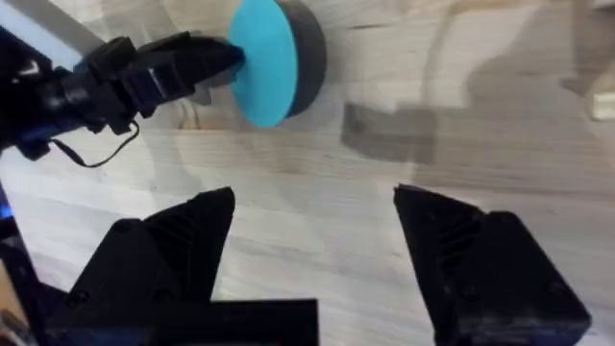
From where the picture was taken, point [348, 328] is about 41 cm away.
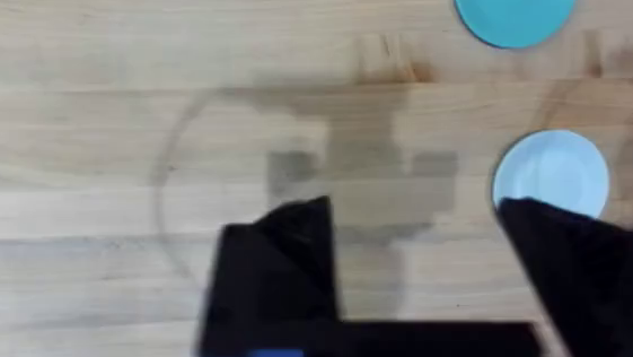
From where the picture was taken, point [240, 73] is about 38 cm away.
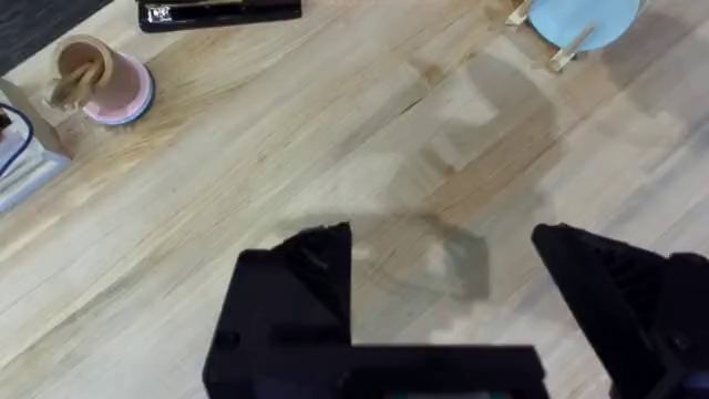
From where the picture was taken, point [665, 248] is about 44 cm away.
